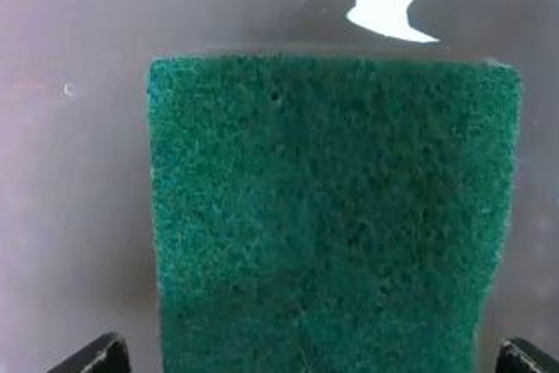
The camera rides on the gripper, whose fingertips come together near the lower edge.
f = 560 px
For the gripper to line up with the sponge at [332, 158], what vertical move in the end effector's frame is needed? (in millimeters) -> 38mm up
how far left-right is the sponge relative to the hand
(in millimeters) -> 4mm right
